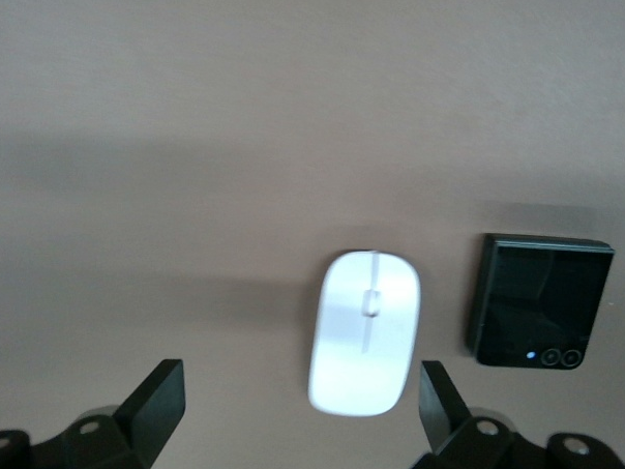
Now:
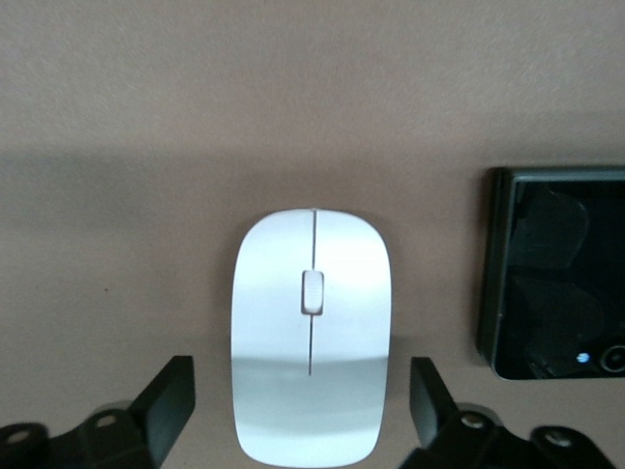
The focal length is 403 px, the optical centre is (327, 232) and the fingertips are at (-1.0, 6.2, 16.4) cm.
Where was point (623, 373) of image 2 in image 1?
[554, 366]
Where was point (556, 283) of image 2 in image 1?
[517, 307]
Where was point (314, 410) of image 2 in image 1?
[362, 376]
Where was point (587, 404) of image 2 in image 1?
[532, 385]
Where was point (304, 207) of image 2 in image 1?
[368, 249]
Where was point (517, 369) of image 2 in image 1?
[490, 359]
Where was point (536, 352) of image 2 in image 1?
[502, 350]
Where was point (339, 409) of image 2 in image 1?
[378, 377]
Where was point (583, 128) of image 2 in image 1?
[541, 214]
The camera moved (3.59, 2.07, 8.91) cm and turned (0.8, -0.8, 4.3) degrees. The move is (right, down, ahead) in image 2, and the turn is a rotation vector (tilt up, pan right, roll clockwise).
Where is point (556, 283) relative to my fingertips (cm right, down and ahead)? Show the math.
Match in image 1: (517, 307)
Lens distortion: small
Without the rotation = (517, 307) rotated by (-0.8, 0.8, -4.3) degrees = (530, 299)
Disparity in x = 530 - 556 = -26 px
Pixels from centre = 530 - 327 = 203 px
Depth = (focal length * move right - pixels from centre * move ahead) / disparity = (403 * 3.59 - 203 * 8.91) / (-26) = (1446.77 - 1808.73) / (-26) = -361.96 / (-26) = 13.9 cm
Right of the camera = (x - centre x) * depth / focal length = (556 - 327) * 13.9 / 403 = 7.9 cm
Down from the camera = (y - centre y) * depth / focal length = (283 - 232) * 13.9 / 403 = 1.8 cm
Offset = (right, down, depth) - fingertips = (7.9, 1.8, 13.9) - (-1.0, 6.2, 16.4) = (8.9, -4.4, -2.5) cm
Between the fingers? no
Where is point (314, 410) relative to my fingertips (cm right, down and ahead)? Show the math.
Match in image 1: (362, 376)
Lens distortion: small
Without the rotation = (362, 376) rotated by (-0.8, 0.8, -4.3) degrees = (379, 379)
Disparity in x = 379 - 314 = 65 px
Pixels from centre = 379 - 327 = 52 px
Depth = (focal length * move right - pixels from centre * move ahead) / disparity = (403 * 3.59 - 52 * 8.91) / 65 = (1446.77 - 463.32) / 65 = 983.45 / 65 = 15.1 cm
Right of the camera = (x - centre x) * depth / focal length = (314 - 327) * 15.1 / 403 = -0.5 cm
Down from the camera = (y - centre y) * depth / focal length = (410 - 232) * 15.1 / 403 = 6.7 cm
Offset = (right, down, depth) - fingertips = (-0.5, 6.7, 15.1) - (-1.0, 6.2, 16.4) = (0.5, 0.5, -1.3) cm
Between the fingers? yes
